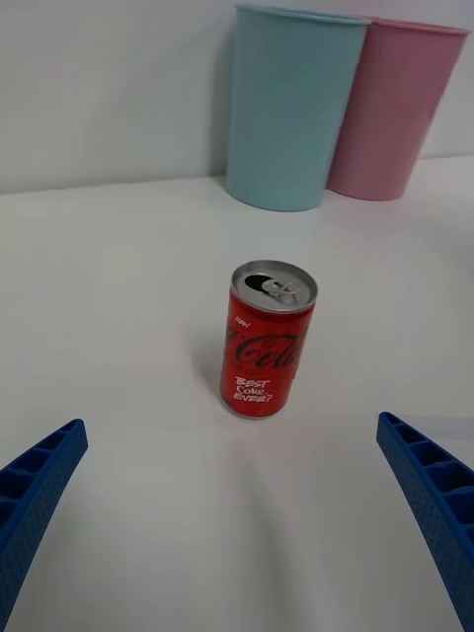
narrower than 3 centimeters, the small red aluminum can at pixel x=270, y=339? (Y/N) N
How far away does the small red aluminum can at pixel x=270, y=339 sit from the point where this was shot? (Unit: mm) 223 millimeters
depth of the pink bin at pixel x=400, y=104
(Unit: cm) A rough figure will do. 52 centimeters
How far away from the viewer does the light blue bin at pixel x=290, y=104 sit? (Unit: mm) 467 millimeters
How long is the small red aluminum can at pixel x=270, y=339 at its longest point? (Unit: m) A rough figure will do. 0.11 meters
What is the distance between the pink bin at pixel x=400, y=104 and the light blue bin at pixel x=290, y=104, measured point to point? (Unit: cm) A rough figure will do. 17 centimeters
